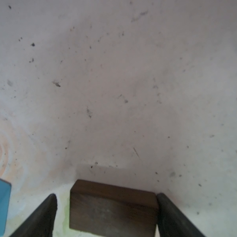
What left/right and up/down correction puts the rectangular dark brown bar located at (113, 209) dead ahead of the jaws? No need to be exact. Write numbers in words. Answer: Six millimetres to the right, one millimetre down.
From this vantage point, how far off is the rectangular dark brown bar located at (113, 209)? No need to be exact. Write numbers in words. Answer: Ninety-one millimetres.
